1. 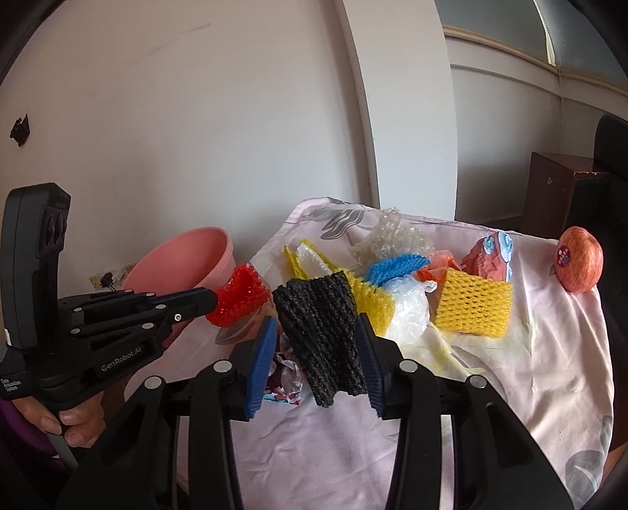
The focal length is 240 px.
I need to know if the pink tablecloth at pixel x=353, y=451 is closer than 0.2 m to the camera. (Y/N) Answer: Y
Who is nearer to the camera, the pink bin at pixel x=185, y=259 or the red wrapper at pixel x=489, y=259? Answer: red wrapper
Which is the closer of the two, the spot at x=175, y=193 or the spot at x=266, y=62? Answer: spot at x=266, y=62
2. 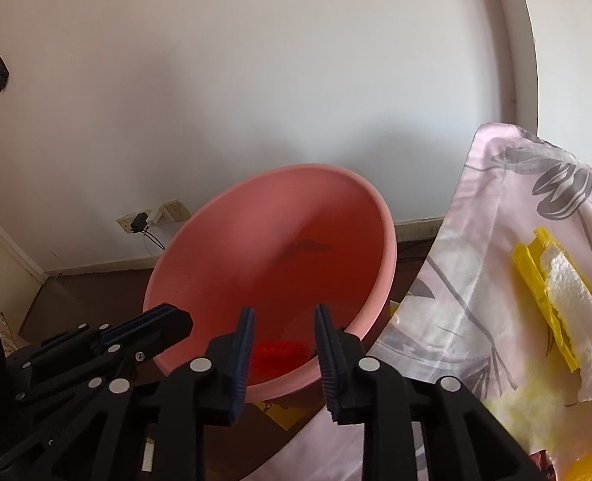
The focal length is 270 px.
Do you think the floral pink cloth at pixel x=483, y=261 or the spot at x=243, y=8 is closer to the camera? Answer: floral pink cloth at pixel x=483, y=261
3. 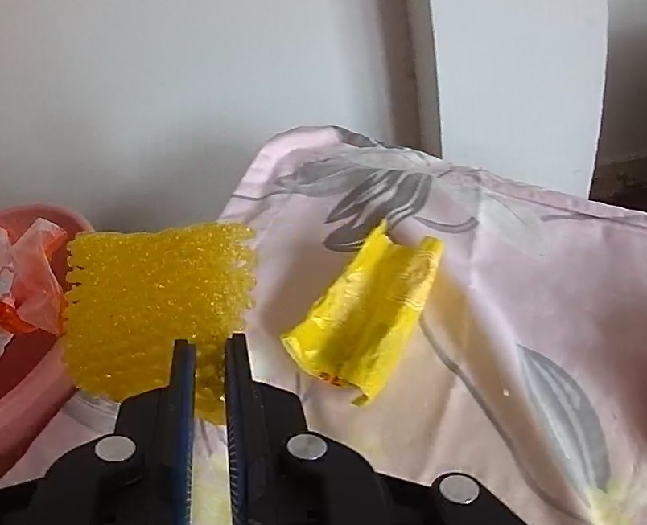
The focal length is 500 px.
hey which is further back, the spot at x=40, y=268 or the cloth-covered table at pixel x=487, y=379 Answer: cloth-covered table at pixel x=487, y=379
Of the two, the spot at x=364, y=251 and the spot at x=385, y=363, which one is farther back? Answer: spot at x=364, y=251
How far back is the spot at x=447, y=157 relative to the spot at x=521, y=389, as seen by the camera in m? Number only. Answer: 0.430
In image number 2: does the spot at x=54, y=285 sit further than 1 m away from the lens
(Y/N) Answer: Y
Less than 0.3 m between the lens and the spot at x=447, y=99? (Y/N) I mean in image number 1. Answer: N
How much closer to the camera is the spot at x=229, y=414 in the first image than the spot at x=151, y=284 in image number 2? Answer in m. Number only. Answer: 0.171
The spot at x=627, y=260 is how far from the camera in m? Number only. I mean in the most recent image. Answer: 0.255
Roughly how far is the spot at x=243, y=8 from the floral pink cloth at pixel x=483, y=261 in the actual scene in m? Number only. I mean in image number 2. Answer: 0.572
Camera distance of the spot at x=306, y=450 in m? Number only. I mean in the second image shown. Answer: 0.120
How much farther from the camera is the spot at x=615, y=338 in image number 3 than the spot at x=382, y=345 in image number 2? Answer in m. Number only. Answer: 0.081
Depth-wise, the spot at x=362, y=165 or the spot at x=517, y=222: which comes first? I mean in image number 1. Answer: spot at x=362, y=165
